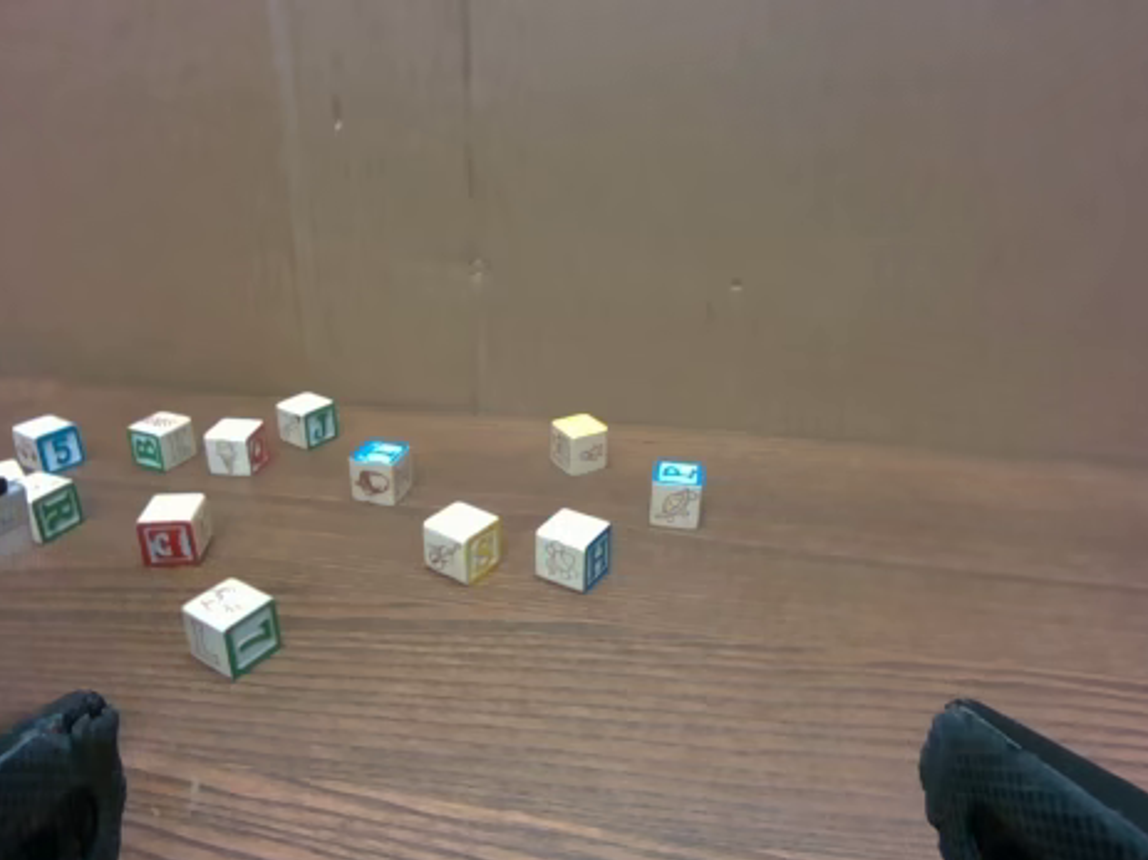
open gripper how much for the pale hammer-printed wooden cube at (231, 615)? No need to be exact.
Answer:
around 4 centimeters
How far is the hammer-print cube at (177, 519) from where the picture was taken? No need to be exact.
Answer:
around 44 centimeters
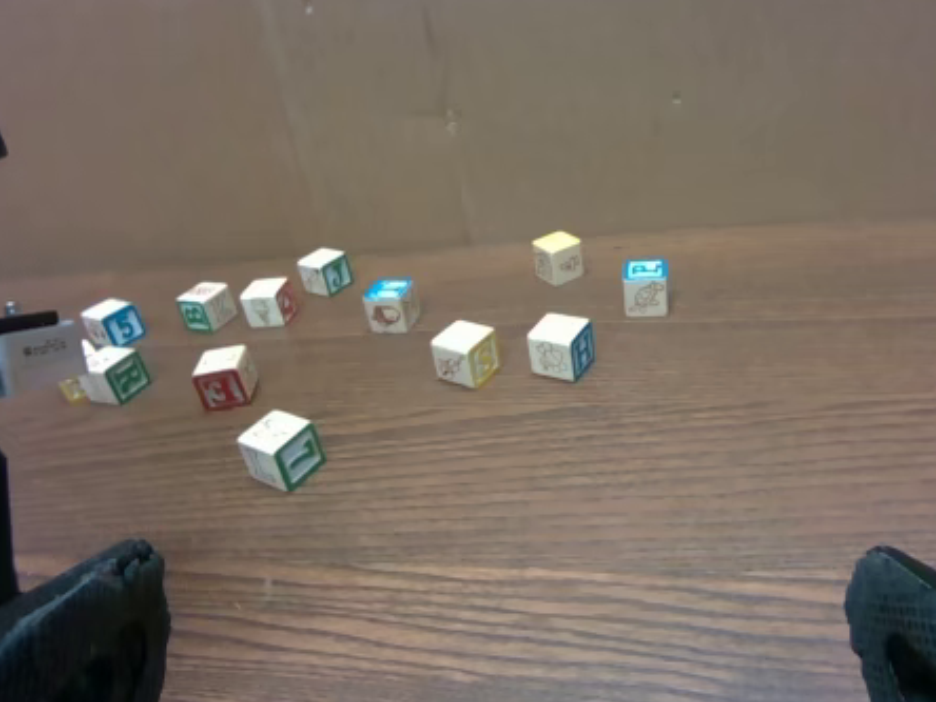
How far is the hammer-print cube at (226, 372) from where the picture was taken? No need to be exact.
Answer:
around 44 centimeters
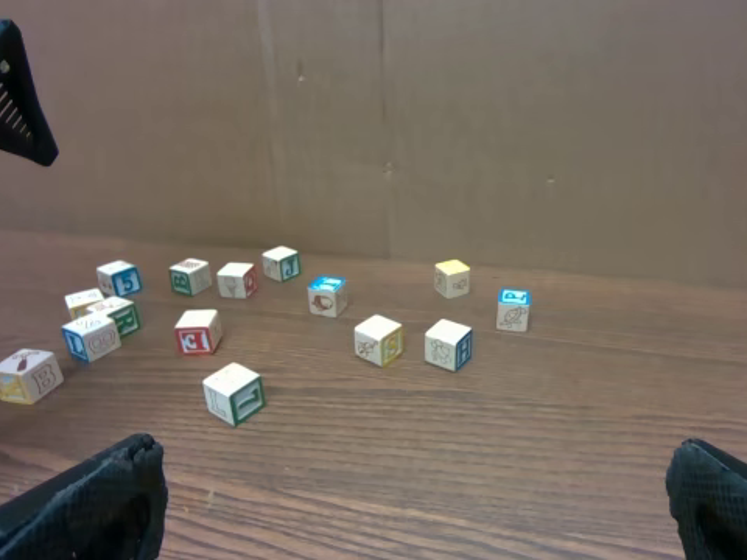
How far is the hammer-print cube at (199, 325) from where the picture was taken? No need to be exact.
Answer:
around 44 centimeters
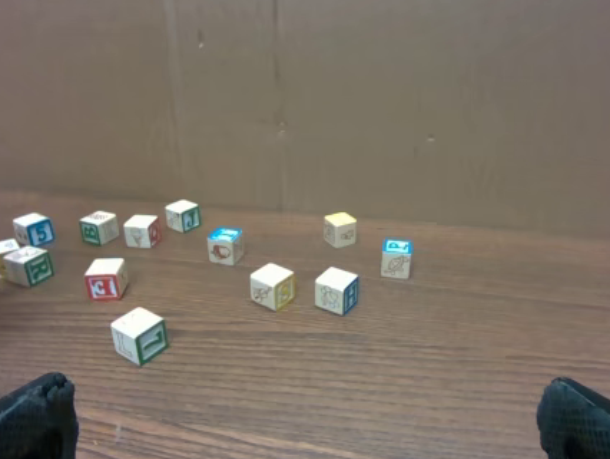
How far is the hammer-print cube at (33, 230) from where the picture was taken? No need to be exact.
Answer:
around 54 centimeters
